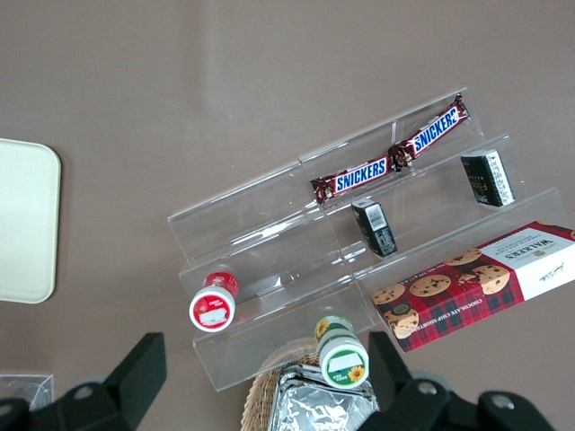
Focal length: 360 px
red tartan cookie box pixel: [475, 283]
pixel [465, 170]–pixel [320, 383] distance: 37.3 cm.
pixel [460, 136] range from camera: 57.5 cm.
